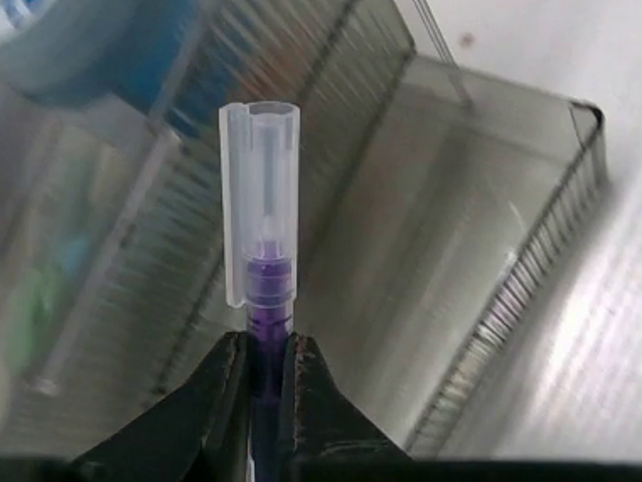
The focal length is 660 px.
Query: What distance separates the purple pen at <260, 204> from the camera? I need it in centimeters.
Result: 12.4 centimeters
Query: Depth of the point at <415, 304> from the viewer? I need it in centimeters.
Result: 28.8 centimeters
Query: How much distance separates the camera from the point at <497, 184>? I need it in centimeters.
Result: 28.8 centimeters
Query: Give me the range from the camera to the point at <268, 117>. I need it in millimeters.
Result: 121 millimeters
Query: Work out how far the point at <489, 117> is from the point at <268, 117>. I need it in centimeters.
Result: 19.9 centimeters
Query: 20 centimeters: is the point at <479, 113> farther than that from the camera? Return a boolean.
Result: true
